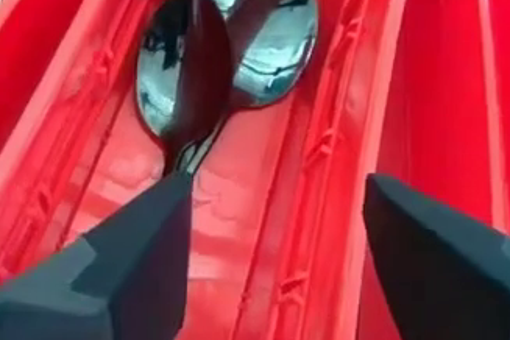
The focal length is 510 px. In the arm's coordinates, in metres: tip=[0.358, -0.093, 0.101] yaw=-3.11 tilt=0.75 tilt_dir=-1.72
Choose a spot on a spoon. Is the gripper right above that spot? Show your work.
Spoon: pixel (183, 58)
Where the gripper would land: (215, 251)
Offset right in the image ~ -0.019 m
Offset up in the image ~ 0.072 m
Image right, in the arm's axes = (cos(yaw), sin(yaw)) = (cos(-3.11), sin(-3.11)) = (-1.000, -0.032)
Image up, in the arm's axes = (-sin(yaw), cos(yaw)) = (0.032, -1.000)
Move = offset right * image right + offset up * image up = -0.019 * (-1.000, -0.032) + 0.072 * (0.032, -1.000) = (0.021, -0.071) m
New position = tip + move = (0.358, -0.093) + (0.021, -0.071) = (0.379, -0.164) m
Distance to move = sqrt(0.021**2 + (-0.071)**2) = 0.074 m
Lined up (within 0.02 m)? 0.074 >= 0.02, so no
